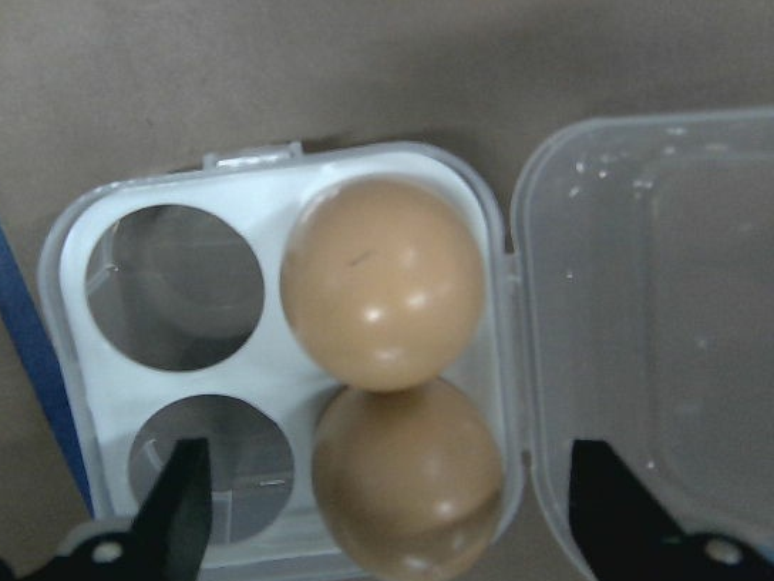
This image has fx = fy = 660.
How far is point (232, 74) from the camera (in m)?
0.170
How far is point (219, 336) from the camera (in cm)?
17.9
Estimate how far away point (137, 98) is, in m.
0.172
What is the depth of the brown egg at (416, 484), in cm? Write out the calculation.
Real size ≈ 3.9 cm
Endpoints: (315, 494), (501, 476)
Apparent size = √((501 - 315)² + (494 - 476)²) = 187 px
Depth = focal length · real size / apparent size = 660 · 3.9 / 187 = 13.8 cm
